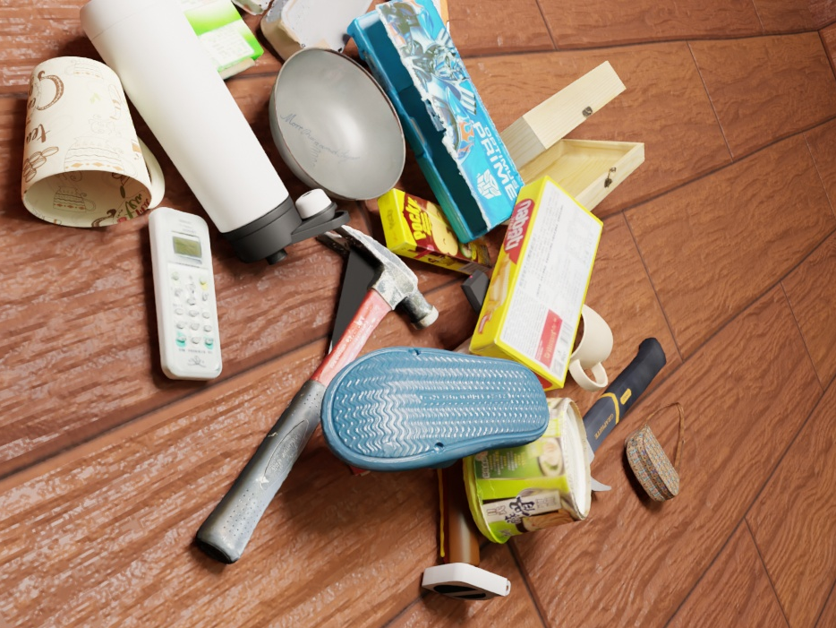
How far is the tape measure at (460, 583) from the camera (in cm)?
74.7
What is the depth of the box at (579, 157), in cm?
99.5
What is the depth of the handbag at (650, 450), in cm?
110.9
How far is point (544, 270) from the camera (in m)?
0.793
